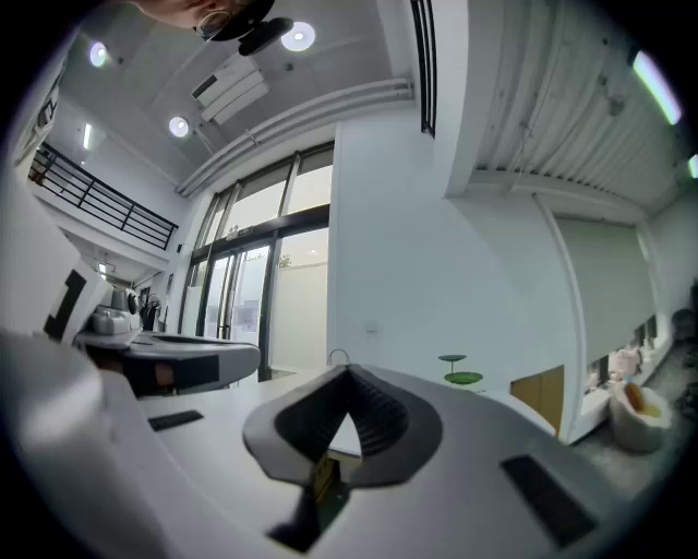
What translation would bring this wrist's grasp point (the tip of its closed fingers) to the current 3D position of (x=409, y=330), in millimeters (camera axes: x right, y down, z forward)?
(456, 309, 1071)

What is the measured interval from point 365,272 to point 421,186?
1098 mm

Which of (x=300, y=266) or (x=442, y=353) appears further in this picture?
(x=300, y=266)

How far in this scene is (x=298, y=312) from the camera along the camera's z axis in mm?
1827

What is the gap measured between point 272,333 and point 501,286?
238.1cm

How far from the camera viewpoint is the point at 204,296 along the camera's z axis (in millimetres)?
2329

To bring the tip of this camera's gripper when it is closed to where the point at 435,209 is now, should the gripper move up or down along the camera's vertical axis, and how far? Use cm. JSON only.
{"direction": "up", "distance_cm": 74.3}

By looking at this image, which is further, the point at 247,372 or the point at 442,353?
the point at 442,353

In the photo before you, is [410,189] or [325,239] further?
[325,239]

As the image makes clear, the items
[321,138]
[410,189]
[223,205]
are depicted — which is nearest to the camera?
[410,189]

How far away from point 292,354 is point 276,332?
0.35 metres

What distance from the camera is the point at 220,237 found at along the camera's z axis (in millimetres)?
2683

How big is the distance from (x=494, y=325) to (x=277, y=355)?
216.3 centimetres

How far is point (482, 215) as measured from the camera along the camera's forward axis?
4.094 feet

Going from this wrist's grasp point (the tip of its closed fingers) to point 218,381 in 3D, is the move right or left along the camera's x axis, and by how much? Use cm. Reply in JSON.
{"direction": "left", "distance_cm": 8.0}

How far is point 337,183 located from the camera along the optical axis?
5.842 feet

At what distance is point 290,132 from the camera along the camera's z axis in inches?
94.46

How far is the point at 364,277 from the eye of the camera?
1386 mm

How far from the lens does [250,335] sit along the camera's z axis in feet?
6.25

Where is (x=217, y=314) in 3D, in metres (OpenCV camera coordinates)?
(-2.058, 0.512, 2.145)

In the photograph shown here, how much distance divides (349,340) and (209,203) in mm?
4706

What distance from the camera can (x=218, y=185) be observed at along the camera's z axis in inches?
123.16

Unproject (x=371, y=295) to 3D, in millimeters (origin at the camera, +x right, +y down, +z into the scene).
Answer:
(175, 108, 1331)

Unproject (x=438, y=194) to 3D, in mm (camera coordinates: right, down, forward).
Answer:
(886, -867, 1414)

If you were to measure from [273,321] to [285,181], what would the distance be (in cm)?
239.1

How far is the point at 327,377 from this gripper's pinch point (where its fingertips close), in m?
0.02

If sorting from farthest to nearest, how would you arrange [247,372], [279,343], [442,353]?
[279,343] → [442,353] → [247,372]
